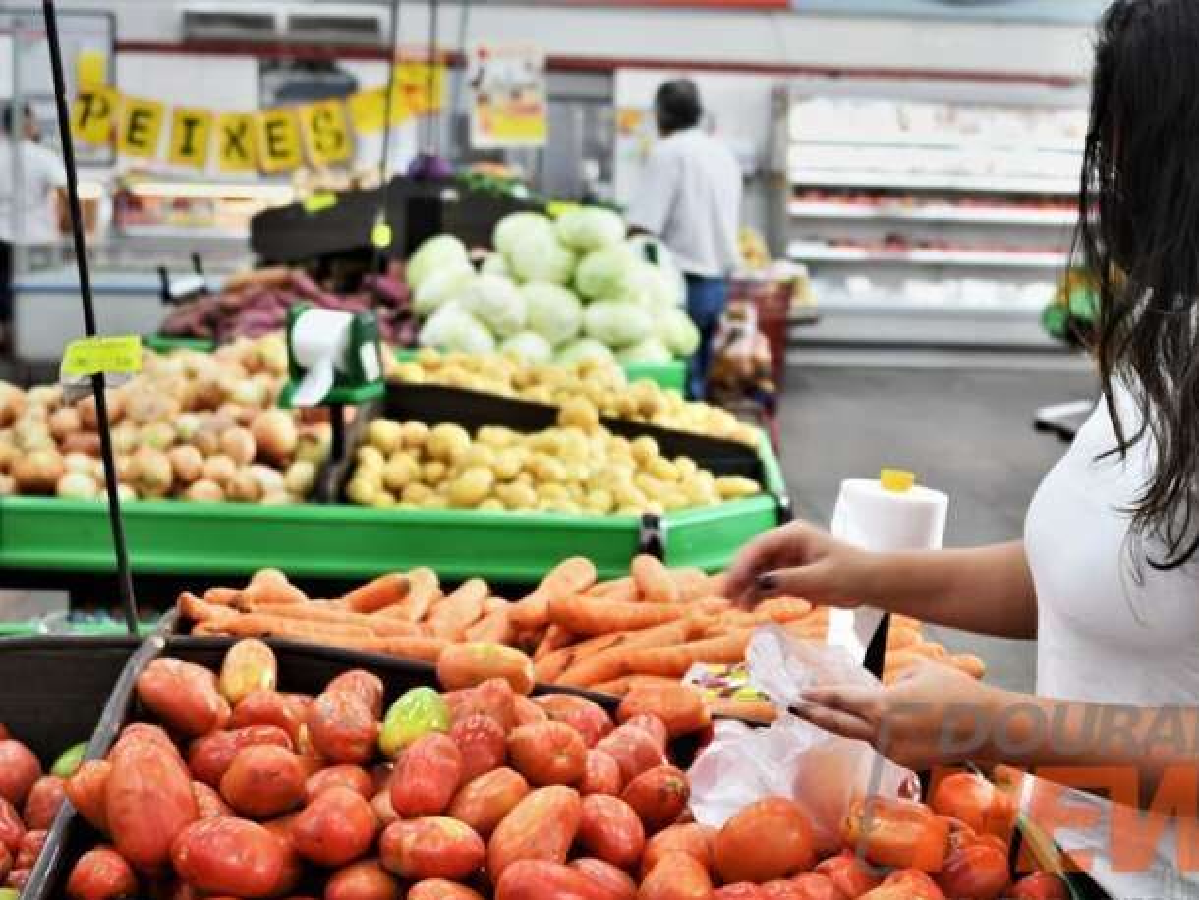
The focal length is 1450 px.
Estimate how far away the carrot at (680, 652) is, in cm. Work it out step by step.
Edge pixels: (624, 668), (747, 644)
Physical size ≈ 21.3 cm
Apparent size = √((747 − 624)² + (668 − 644)²) = 125 px
Depth = focal length × physical size / apparent size = 1450 × 21.3 / 125 = 247.1 cm
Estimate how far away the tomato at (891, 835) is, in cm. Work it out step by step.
Edge pixels: (847, 835), (949, 835)
Physical size ≈ 10.8 cm
Apparent size = 949 − 847 = 102 px
Depth = focal length × physical size / apparent size = 1450 × 10.8 / 102 = 153.5 cm
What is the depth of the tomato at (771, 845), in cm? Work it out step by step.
Edge pixels: (712, 843), (817, 842)
Physical size ≈ 10.7 cm
Apparent size = √((817 − 712)² + (843 − 842)²) = 105 px
Depth = focal length × physical size / apparent size = 1450 × 10.7 / 105 = 147.8 cm
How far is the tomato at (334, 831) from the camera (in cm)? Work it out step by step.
Edge pixels: (290, 828), (378, 828)
Physical size ≈ 8.8 cm
Apparent size = 378 − 290 = 88 px
Depth = focal length × physical size / apparent size = 1450 × 8.8 / 88 = 145.0 cm
